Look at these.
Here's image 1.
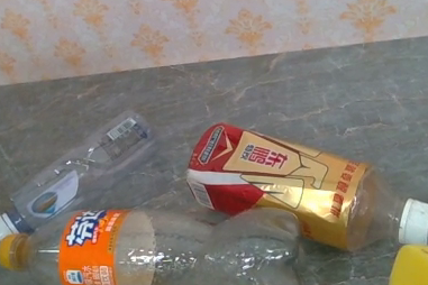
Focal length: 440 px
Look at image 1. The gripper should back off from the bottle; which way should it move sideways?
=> right
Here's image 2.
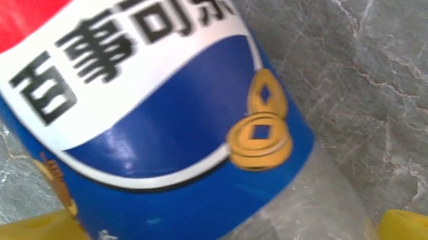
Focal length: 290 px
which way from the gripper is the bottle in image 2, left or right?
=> left
